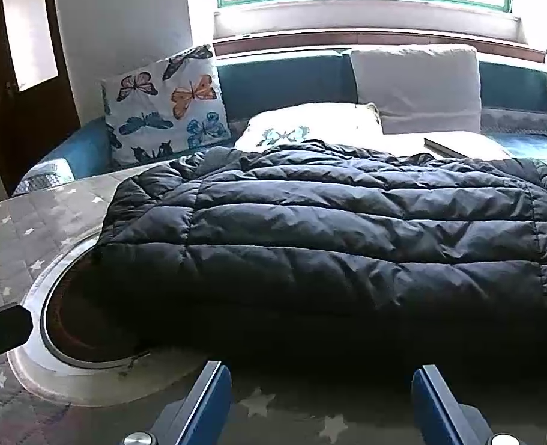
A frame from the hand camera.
* **camera-to-surface at (266, 38) distance:** 1.79 m.
* **camera-to-surface at (386, 126) distance:** 1.45 m.
* **camera-to-surface at (42, 48) distance:** 1.76 m.
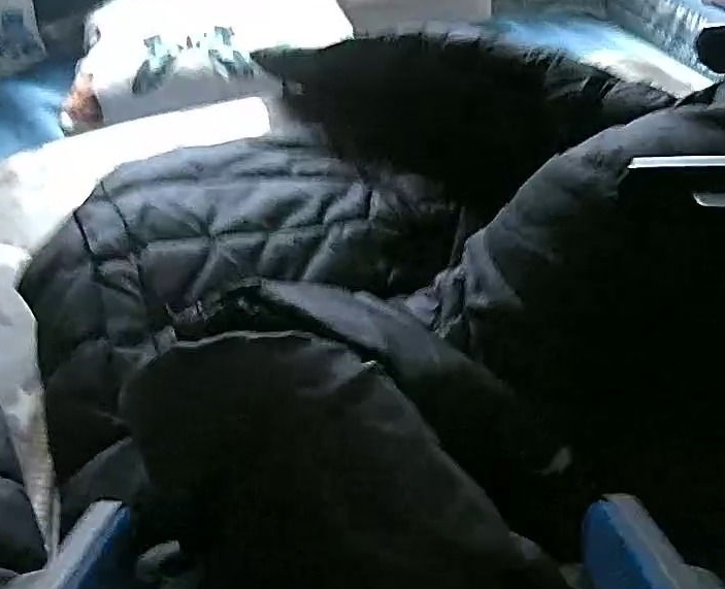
* **camera-to-surface at (638, 22) distance:** 1.92 m.
* **camera-to-surface at (565, 501) distance:** 0.19 m.
* **camera-to-surface at (616, 413) distance:** 0.22 m.
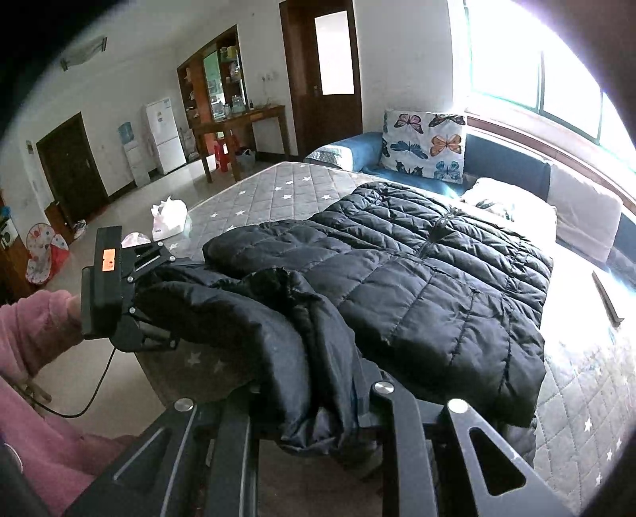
* **camera-to-surface at (117, 220) distance:** 2.31 m.
* **camera-to-surface at (319, 138) distance:** 2.14 m.
* **camera-to-surface at (287, 413) distance:** 0.07 m.
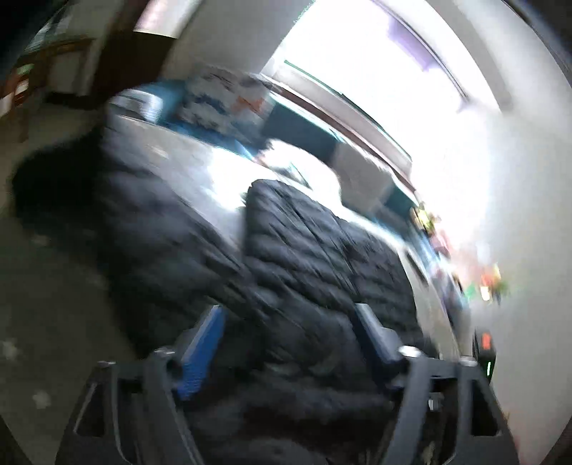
* **camera-to-surface at (322, 192) distance:** 1.10 m.
* **camera-to-surface at (244, 135) distance:** 1.24 m.
* **camera-to-surface at (131, 177) distance:** 0.24 m.
